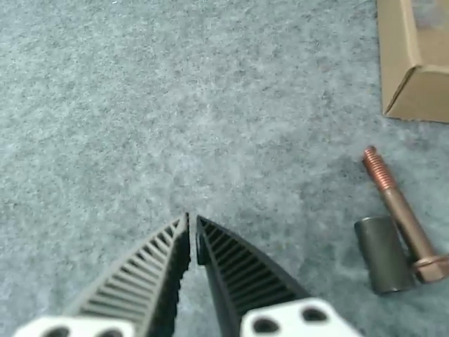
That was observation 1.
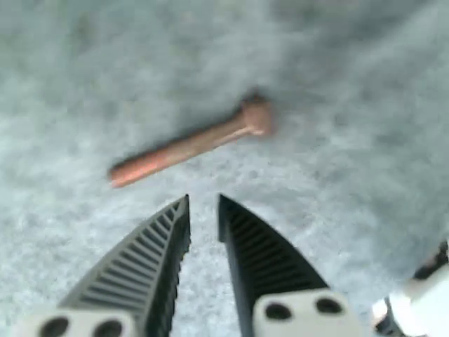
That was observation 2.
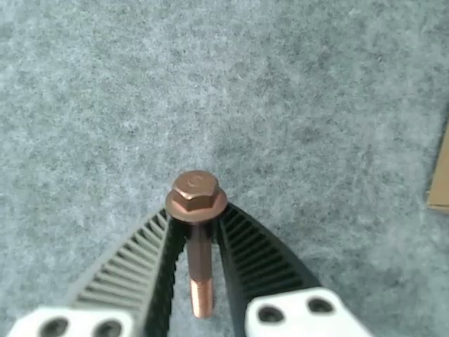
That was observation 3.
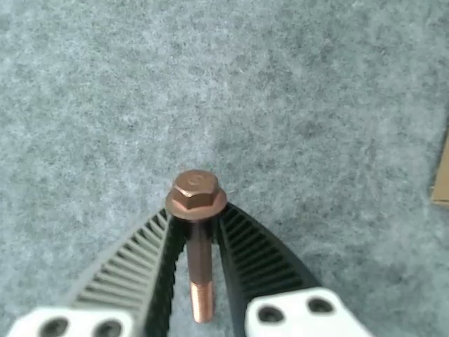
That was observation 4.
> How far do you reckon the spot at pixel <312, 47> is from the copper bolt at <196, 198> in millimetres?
89 millimetres
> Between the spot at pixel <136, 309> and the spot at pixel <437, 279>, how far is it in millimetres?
132 millimetres
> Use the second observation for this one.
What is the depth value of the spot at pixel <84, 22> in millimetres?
105 millimetres
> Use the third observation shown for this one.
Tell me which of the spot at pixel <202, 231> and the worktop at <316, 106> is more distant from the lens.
the worktop at <316, 106>
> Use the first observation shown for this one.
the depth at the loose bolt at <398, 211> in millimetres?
156 millimetres
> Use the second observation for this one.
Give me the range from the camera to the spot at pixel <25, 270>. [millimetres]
159 millimetres
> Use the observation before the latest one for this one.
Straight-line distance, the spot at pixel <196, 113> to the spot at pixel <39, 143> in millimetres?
72 millimetres
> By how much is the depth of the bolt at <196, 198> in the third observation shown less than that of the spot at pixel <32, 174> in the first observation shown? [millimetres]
86 millimetres
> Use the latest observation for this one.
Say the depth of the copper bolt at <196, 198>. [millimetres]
104 millimetres
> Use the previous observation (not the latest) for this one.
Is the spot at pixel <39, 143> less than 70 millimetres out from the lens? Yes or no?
no
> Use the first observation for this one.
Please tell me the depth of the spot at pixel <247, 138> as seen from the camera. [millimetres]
187 millimetres
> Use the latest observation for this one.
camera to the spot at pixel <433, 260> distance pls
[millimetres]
141 millimetres
